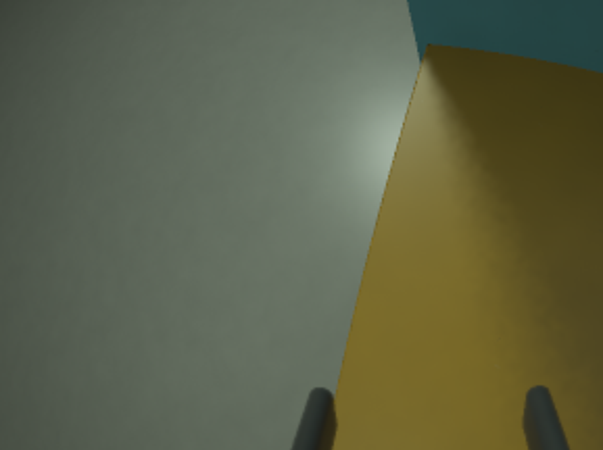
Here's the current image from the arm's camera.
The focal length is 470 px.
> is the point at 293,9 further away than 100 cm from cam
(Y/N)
Y.
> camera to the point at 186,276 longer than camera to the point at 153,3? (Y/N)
N.
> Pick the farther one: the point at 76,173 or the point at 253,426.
The point at 76,173.
